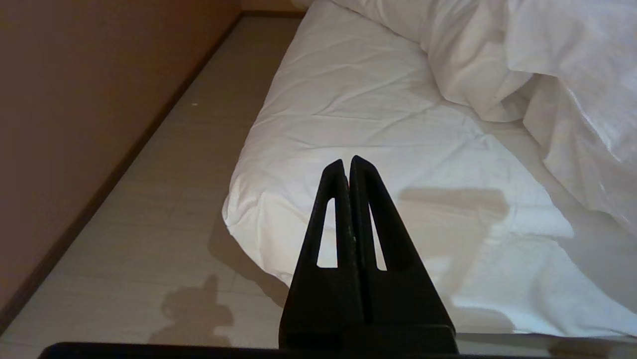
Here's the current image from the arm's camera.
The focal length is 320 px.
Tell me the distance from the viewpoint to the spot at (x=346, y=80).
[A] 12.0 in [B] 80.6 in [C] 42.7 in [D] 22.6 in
D
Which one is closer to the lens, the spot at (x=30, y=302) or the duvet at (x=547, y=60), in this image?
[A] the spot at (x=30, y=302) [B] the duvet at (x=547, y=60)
B
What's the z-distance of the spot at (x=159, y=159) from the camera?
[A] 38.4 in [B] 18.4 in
A
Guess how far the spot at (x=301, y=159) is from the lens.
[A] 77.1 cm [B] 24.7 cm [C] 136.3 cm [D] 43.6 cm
D
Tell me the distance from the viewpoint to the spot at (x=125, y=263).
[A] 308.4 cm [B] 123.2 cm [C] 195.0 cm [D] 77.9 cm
D
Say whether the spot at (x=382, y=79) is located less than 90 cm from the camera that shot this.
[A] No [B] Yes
B
